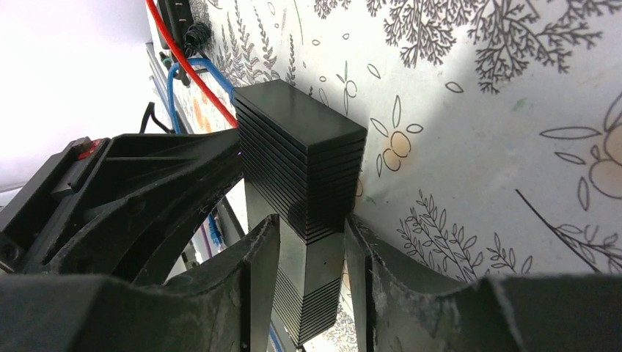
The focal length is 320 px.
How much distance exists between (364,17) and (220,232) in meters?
0.392

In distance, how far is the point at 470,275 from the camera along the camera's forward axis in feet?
0.330

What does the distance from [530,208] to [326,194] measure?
2.85 inches

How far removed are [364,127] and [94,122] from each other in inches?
29.15

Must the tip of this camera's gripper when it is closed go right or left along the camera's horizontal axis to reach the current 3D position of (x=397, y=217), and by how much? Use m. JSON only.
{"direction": "right", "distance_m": 0.033}

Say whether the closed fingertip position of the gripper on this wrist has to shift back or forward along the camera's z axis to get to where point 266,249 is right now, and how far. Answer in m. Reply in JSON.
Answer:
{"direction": "back", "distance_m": 0.041}

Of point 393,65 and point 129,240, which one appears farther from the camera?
point 129,240

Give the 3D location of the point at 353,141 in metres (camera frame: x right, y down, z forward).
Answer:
(0.015, -0.015, 0.124)

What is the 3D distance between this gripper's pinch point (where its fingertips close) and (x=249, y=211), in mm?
61

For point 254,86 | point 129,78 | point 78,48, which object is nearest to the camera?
point 254,86

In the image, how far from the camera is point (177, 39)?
0.293 m

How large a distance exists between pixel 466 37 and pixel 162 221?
154 mm

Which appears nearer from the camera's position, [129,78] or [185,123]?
[185,123]

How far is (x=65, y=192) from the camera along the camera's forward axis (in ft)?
0.491

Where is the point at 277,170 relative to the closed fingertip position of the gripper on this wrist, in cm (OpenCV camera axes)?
(-1.5, -2.2, -0.7)

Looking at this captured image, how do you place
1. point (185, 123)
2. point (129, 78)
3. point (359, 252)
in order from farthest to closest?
point (129, 78) > point (185, 123) > point (359, 252)

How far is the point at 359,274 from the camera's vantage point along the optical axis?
10.1cm

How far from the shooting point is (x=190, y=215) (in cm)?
17.4

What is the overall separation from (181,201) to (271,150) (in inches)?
2.52

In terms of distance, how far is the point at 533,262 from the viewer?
0.082 metres

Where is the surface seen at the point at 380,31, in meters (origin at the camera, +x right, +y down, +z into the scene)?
(0.022, -0.049, 0.105)

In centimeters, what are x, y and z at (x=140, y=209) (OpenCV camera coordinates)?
(-8.2, 1.4, 14.9)

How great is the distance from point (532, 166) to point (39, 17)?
71.0 centimetres

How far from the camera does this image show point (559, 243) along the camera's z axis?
7.5 cm

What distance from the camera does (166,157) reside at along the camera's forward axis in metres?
0.180

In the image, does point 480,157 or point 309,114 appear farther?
point 309,114

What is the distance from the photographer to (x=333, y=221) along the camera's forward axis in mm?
144
